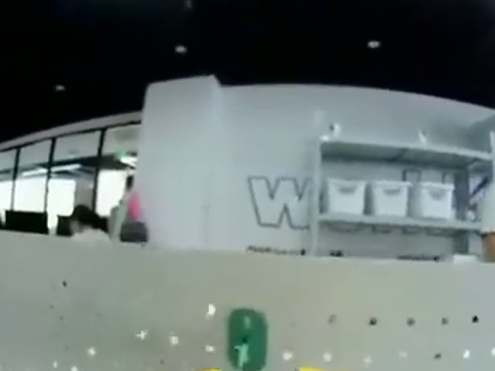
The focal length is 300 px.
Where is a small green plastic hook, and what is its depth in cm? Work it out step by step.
Pixel: (247, 340)
Edges: (227, 340), (267, 340)
Apparent span = 267 - 227 = 40 px
Real span ≈ 2.6 cm
Distance from the camera = focal length · real span / apparent span = 300 · 2.6 / 40 = 19.5 cm
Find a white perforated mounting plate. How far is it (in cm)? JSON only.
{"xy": [437, 363], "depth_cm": 16.4}
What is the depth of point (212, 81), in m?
2.641
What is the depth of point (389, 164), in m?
2.392
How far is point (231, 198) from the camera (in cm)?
277.1
